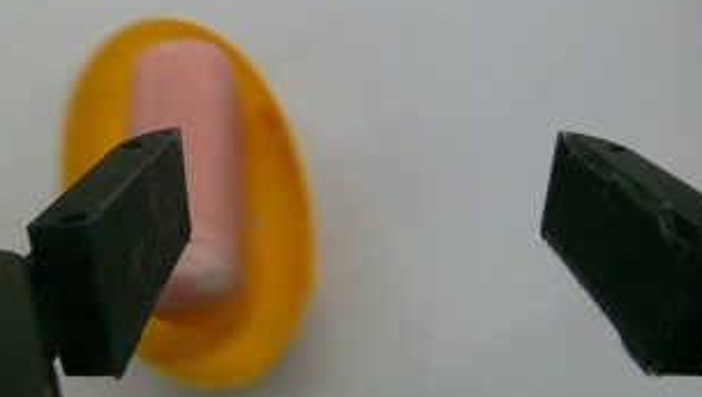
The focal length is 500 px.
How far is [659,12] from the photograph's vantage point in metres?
0.280

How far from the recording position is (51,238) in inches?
2.73

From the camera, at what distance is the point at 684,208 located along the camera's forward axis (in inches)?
3.00

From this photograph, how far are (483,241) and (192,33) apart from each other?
14.1 centimetres

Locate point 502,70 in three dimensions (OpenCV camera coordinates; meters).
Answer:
(0.076, -0.065, 0.252)

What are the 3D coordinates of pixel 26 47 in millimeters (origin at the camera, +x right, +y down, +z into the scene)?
(-154, -72, 228)

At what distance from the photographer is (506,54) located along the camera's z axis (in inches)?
10.13

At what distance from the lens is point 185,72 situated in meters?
0.144

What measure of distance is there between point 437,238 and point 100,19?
193 millimetres

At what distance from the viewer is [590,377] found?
195 mm

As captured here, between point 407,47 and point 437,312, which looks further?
point 407,47

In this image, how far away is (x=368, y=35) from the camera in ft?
0.830

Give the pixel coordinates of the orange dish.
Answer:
(278, 243)

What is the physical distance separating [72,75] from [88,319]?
192 mm

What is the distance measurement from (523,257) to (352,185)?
77mm

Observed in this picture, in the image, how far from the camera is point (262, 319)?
14.6cm

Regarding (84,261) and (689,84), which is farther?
(689,84)

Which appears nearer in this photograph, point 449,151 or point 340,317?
point 340,317
